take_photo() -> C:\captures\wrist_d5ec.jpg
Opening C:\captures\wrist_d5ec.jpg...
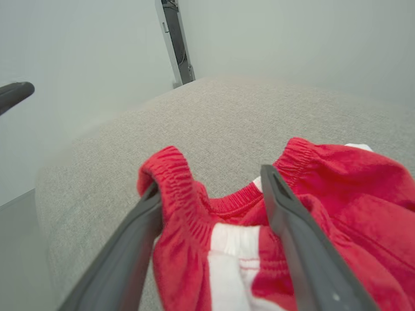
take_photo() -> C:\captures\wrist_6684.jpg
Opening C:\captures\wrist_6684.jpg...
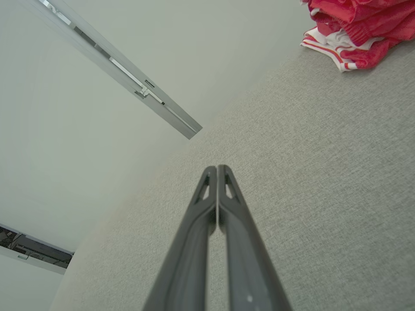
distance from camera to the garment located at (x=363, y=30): 202 millimetres
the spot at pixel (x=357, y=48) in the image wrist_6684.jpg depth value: 237 millimetres
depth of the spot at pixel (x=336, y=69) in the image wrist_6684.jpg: 260 millimetres
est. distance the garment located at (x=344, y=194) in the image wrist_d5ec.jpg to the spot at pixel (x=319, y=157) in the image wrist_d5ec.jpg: 28 millimetres
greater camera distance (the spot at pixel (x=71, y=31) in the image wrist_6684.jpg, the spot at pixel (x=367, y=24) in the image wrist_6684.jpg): the spot at pixel (x=71, y=31) in the image wrist_6684.jpg
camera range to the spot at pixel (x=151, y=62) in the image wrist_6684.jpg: 670 millimetres
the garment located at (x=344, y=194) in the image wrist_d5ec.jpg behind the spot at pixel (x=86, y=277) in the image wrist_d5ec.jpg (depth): 79 millimetres
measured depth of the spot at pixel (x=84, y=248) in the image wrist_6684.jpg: 552 millimetres
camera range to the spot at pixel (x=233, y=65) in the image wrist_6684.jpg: 688 millimetres
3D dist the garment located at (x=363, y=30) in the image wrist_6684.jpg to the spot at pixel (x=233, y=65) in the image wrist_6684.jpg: 519 millimetres
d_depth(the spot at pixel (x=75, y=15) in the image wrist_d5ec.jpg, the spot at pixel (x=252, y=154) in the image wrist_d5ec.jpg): 369 millimetres
